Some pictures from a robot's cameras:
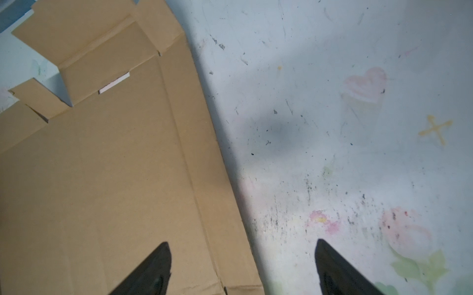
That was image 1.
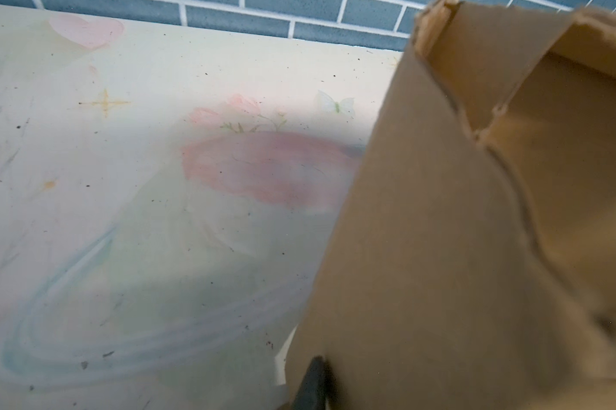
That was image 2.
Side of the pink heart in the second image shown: left.
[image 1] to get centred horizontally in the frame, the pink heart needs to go left.
